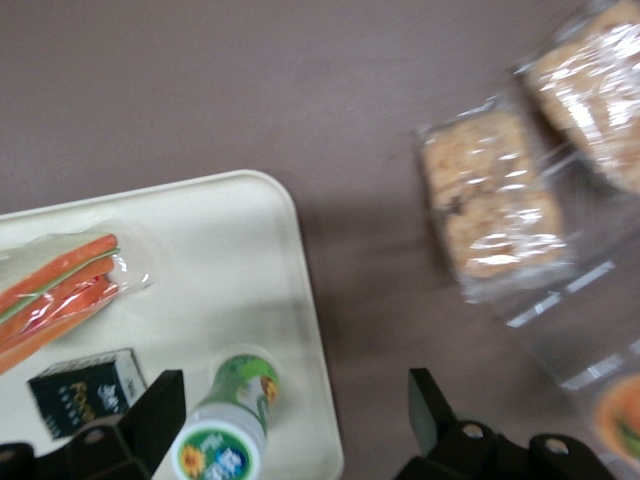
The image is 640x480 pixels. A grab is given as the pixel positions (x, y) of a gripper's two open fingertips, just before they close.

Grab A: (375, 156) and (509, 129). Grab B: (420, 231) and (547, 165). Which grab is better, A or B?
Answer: B

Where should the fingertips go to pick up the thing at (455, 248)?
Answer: [[416, 216], [550, 180]]

